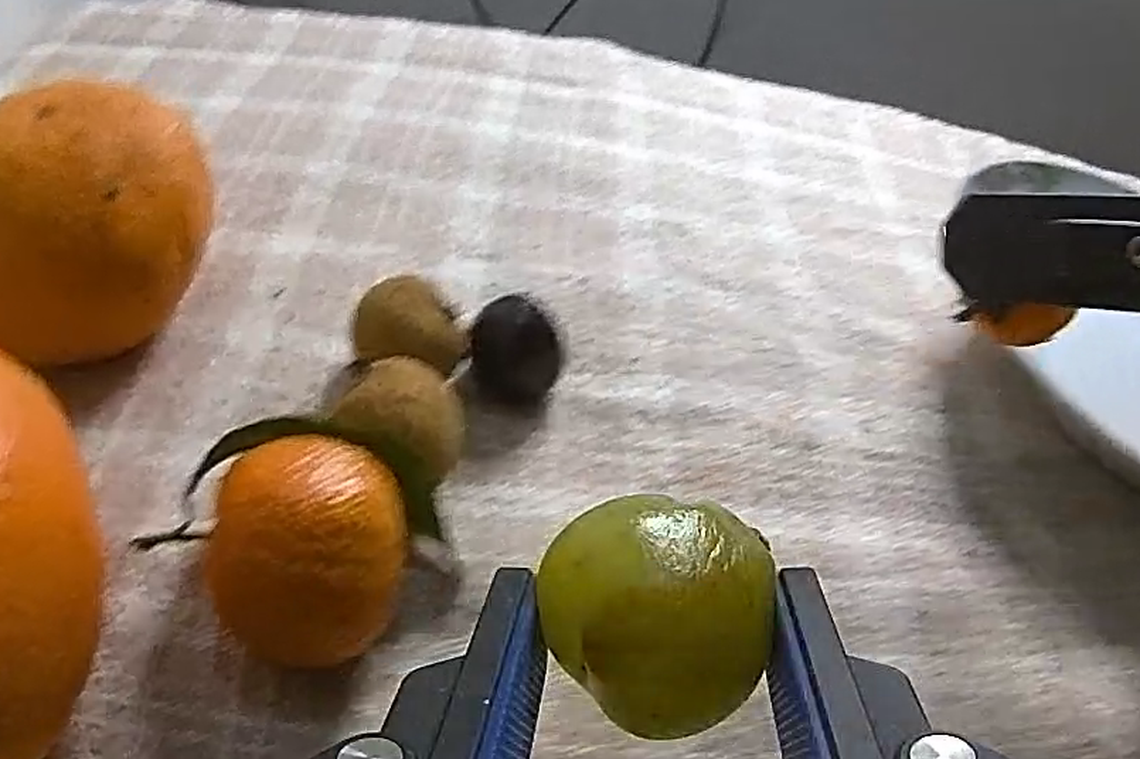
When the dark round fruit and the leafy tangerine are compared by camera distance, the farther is the dark round fruit.
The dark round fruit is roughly 0.9 inches across.
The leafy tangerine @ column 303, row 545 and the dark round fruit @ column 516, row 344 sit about 3.2 inches from each other.
